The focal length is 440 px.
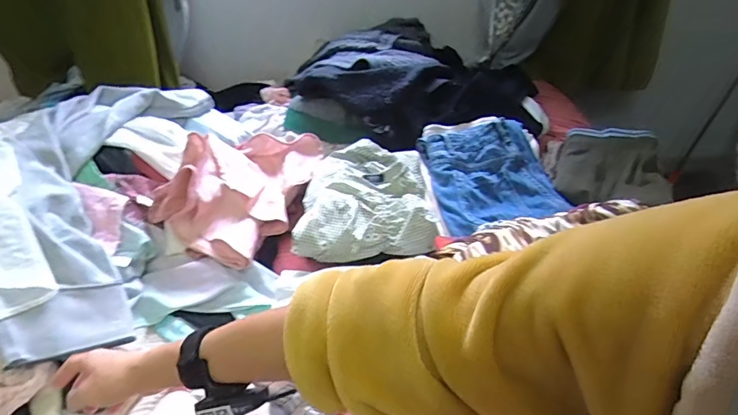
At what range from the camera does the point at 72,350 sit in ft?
1.930

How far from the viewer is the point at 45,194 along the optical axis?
685 mm

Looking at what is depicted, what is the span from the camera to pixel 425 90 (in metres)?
1.052

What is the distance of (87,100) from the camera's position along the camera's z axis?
0.908 metres

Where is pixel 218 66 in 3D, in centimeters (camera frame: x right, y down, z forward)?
(-49.0, -45.9, 144.4)

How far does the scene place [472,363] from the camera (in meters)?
0.274

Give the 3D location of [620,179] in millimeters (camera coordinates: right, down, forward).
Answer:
(497, -55, 873)

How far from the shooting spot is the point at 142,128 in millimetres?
871

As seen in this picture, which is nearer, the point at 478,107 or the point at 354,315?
the point at 354,315

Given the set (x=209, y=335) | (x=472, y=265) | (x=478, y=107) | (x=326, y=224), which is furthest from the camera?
(x=478, y=107)

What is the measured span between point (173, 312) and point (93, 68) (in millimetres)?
772

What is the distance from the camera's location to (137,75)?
3.734 feet

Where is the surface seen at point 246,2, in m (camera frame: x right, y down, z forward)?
(-0.345, -0.576, 1.248)

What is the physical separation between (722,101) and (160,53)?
1685 mm

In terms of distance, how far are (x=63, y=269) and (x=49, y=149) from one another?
0.243m

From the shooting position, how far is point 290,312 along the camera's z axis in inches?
14.03

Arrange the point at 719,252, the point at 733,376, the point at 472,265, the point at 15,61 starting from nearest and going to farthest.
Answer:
the point at 733,376, the point at 719,252, the point at 472,265, the point at 15,61

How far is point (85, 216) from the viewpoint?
71.6 cm

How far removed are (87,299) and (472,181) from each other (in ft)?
2.271

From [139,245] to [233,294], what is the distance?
0.177 meters

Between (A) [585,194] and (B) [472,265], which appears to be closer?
(B) [472,265]

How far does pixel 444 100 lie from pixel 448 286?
83.2 centimetres

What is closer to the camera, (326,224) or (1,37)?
(326,224)
